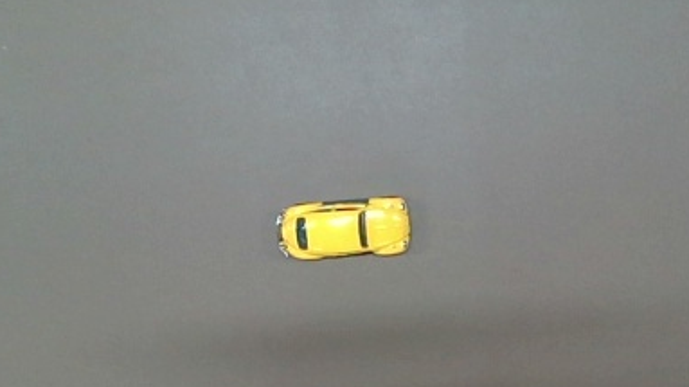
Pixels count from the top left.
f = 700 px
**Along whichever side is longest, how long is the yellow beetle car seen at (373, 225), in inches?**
4.3 inches

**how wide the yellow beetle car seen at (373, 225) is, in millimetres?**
46 millimetres

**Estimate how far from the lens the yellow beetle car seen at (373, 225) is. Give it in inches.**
22.4 inches

